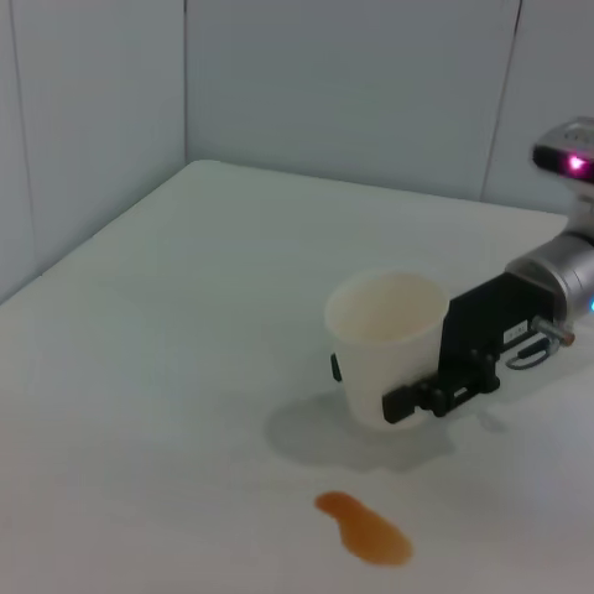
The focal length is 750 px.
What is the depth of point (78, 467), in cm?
48.1
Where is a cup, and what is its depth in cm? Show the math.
Location: (376, 334)
Edge pixels: (366, 425), (392, 270)
Span in pixels = √((392 - 366)² + (425 - 270)²) = 157 px
Physical span ≈ 10.5 cm
Distance = focal length · physical span / span in pixels = 750 · 10.5 / 157 = 50.2 cm
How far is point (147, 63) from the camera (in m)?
0.851
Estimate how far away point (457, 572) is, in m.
0.421
